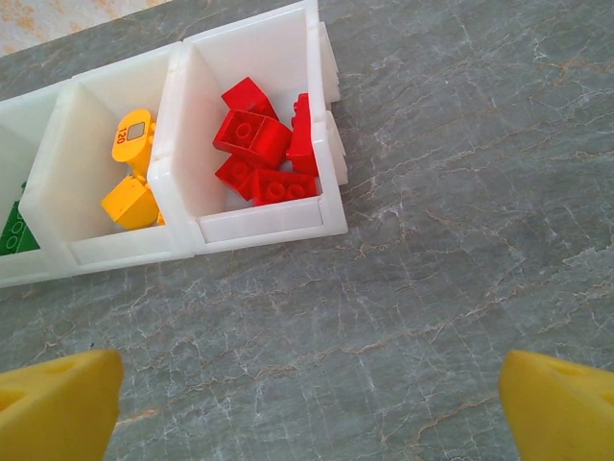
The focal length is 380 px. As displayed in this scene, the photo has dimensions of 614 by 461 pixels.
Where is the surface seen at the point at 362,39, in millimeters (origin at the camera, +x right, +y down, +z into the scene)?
(51, -186, 369)

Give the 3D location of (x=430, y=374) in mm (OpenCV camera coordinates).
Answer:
(73, 90, 229)

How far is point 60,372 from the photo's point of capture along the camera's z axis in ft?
0.25

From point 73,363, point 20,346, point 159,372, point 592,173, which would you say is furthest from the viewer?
point 20,346

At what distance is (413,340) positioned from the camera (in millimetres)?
240

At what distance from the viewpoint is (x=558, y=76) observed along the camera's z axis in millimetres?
288

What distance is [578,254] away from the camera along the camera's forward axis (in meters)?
0.23

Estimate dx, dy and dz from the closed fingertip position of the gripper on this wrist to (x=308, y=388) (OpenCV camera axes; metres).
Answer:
(-0.002, 0.071, 0.154)

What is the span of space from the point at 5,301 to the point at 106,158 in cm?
17.4

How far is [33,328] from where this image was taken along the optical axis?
34.1 cm

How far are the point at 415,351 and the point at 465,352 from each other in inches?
1.16

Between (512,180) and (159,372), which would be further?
(159,372)

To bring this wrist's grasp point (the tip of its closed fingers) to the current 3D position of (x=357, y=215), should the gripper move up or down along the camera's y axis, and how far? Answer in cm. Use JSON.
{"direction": "up", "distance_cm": 4.4}

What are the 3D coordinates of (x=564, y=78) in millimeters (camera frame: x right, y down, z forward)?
(195, -115, 286)

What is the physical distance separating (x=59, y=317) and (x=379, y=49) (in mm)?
388

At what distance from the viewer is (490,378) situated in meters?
0.22

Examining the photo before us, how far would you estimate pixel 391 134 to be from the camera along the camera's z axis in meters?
0.31

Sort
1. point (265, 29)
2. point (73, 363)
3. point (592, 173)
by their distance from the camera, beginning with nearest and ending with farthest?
point (73, 363) < point (592, 173) < point (265, 29)

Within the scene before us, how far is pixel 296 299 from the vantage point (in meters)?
0.28

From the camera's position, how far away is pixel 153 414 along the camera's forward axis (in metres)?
0.27

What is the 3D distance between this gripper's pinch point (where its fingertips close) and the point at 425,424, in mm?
163

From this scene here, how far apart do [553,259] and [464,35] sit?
0.22m

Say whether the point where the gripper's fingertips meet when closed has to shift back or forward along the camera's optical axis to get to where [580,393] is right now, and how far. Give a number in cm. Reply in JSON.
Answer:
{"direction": "back", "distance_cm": 2.5}

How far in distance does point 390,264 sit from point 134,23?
50.5 centimetres

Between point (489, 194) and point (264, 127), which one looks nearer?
point (489, 194)

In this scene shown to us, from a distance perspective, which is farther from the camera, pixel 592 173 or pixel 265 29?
pixel 265 29

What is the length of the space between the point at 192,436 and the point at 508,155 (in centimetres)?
30.1
